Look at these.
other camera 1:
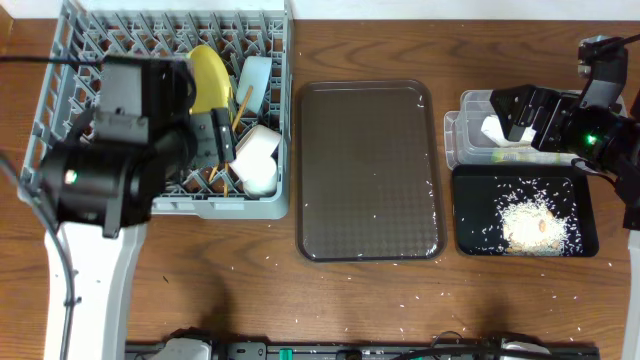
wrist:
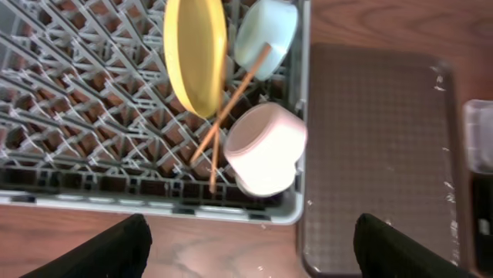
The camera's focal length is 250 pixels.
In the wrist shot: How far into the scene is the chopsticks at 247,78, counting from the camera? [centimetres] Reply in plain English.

Looks like 33.9cm.

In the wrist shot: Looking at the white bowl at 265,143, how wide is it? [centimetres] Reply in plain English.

I'd say 11.1cm.

